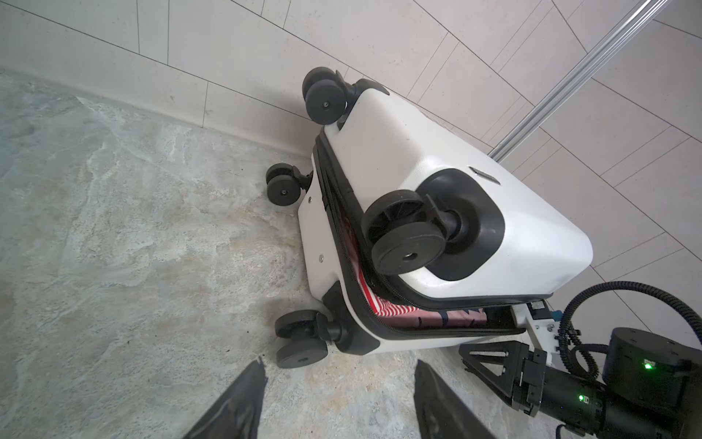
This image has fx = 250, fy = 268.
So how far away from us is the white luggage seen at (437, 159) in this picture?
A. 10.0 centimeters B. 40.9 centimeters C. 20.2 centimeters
C
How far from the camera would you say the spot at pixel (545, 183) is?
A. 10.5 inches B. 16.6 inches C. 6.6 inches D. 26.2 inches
D
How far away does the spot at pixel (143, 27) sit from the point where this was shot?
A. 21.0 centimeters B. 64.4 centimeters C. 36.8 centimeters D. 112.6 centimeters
C
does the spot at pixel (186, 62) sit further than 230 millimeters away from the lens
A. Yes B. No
A
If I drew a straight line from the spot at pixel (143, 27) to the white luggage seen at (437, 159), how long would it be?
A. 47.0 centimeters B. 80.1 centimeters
A
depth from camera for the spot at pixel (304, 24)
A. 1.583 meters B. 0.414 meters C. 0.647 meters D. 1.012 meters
B
